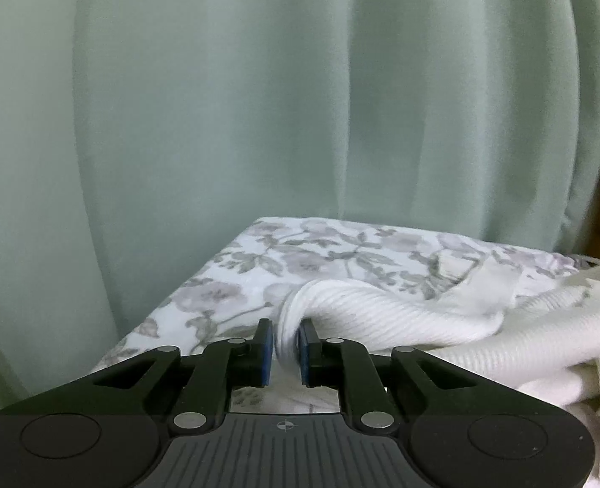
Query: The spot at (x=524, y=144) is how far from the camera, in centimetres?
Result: Around 39.9 centimetres
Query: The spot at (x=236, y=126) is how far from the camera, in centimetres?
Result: Around 49.6 centimetres
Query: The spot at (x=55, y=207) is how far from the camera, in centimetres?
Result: Around 41.1 centimetres
